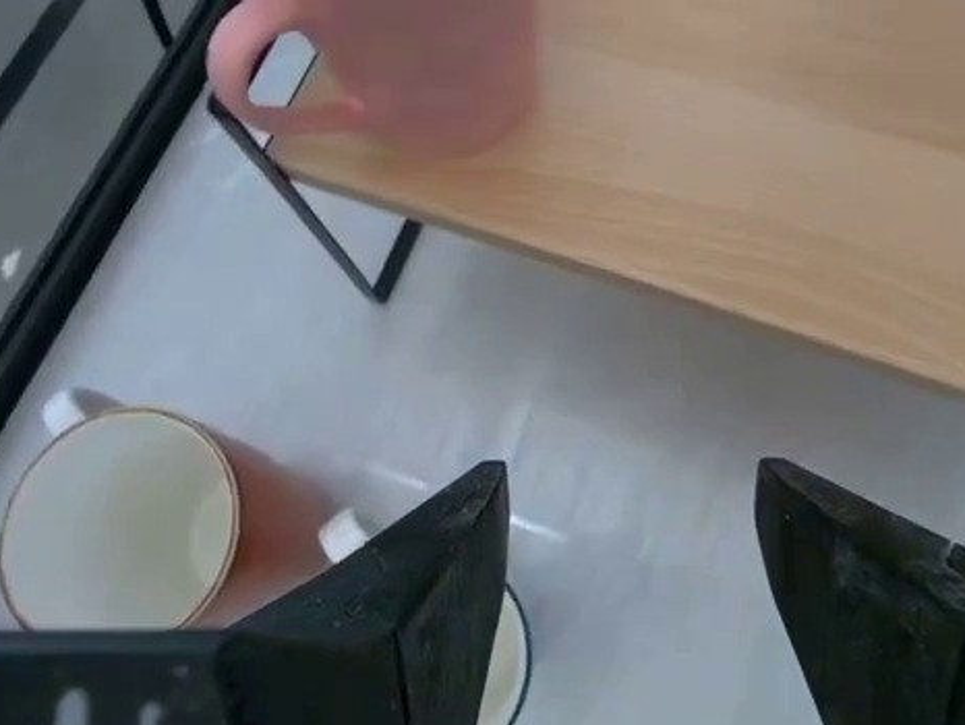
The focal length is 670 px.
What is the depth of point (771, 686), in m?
0.340
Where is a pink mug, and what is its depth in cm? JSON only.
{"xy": [427, 59], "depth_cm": 19.0}
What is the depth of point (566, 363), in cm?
39.5
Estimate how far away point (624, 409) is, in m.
0.386
